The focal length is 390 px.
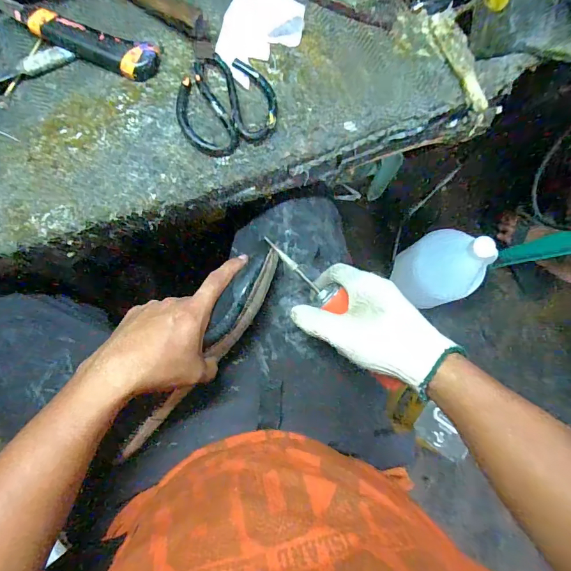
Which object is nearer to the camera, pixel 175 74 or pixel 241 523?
pixel 241 523

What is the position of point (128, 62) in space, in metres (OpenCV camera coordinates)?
(-0.163, -0.228, 0.400)

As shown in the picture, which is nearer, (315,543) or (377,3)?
(315,543)

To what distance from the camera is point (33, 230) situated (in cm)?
38.3

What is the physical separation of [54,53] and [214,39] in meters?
0.171

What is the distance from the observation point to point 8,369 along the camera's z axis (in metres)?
0.438

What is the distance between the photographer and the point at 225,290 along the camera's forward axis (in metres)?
0.383

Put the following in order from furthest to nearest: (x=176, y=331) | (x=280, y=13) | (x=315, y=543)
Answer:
(x=280, y=13)
(x=176, y=331)
(x=315, y=543)

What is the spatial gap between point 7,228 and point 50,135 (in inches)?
4.28

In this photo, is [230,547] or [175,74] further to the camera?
[175,74]

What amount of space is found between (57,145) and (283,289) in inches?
11.38

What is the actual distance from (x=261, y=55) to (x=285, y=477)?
0.420 meters

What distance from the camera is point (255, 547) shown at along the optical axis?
26.7cm

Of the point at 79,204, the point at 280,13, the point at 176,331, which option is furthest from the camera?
the point at 280,13

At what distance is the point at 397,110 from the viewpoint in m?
0.442

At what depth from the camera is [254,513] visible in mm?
290

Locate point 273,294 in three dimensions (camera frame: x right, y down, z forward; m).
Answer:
(-0.017, 0.011, 0.463)

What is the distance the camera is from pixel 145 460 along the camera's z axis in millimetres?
406

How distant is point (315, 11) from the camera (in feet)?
1.513

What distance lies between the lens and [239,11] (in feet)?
1.398

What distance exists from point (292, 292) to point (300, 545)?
0.256 metres

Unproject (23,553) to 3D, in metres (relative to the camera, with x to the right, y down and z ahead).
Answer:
(-0.195, 0.200, 0.266)

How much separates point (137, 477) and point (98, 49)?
0.451m
